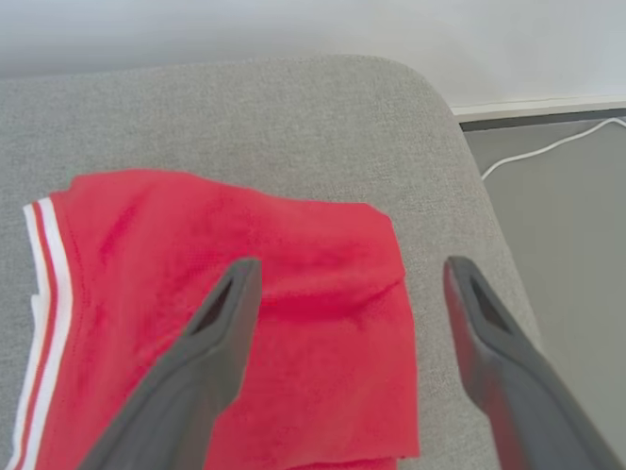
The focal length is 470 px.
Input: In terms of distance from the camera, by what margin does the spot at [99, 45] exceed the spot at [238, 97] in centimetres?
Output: 8.3 cm
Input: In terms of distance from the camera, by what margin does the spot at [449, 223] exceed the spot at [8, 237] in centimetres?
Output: 7.0 cm
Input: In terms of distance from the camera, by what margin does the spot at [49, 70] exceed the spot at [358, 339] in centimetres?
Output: 21.9 cm
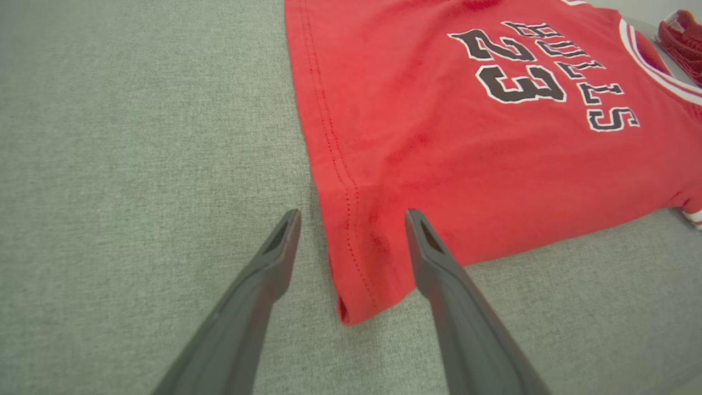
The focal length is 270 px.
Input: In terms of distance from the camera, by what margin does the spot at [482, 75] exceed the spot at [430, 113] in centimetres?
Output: 3.3 cm
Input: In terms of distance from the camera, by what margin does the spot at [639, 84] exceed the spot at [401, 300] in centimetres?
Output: 11.5 cm
